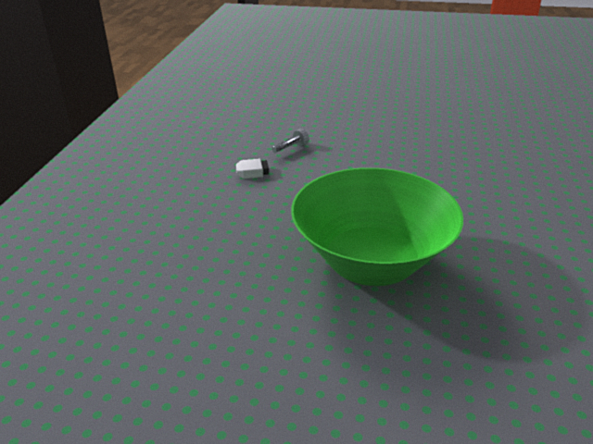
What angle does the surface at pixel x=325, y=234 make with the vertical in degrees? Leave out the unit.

33

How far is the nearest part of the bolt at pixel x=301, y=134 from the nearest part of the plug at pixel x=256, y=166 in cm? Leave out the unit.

2.2

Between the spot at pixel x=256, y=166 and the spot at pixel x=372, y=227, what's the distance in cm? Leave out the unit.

15.2

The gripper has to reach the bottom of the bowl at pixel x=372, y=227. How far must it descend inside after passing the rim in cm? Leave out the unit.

4.5

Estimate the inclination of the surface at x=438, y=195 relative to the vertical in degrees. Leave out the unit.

33

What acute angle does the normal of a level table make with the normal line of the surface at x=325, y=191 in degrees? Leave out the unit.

58

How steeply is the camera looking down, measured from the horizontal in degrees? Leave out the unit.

35

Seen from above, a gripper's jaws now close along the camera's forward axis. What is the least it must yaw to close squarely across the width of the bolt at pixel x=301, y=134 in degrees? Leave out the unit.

44

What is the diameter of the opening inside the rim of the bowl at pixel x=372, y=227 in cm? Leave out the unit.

13.5

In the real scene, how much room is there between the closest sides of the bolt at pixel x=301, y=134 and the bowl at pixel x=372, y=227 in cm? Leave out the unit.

13.4

